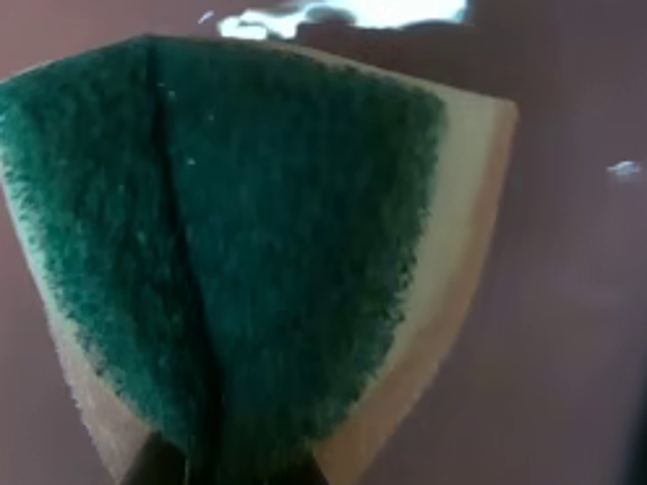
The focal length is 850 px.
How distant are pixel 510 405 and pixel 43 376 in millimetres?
98

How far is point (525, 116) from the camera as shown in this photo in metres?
0.17

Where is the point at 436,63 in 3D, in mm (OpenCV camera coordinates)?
(22, -36, 170)

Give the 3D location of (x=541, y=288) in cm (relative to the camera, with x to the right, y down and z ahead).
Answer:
(4.3, 0.9, 17.9)

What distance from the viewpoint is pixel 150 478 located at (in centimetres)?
7.8

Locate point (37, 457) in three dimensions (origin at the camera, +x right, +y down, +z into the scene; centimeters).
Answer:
(-6.3, 4.7, 18.5)

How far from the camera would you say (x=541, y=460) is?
0.607 feet

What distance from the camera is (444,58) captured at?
0.17 m

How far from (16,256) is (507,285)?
10.2 cm

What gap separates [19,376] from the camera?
181mm

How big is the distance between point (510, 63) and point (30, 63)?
0.321 feet

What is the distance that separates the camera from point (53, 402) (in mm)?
183

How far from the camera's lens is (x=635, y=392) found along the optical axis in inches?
7.15

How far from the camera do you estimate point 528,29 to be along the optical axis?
169mm

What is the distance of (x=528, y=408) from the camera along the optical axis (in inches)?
7.20
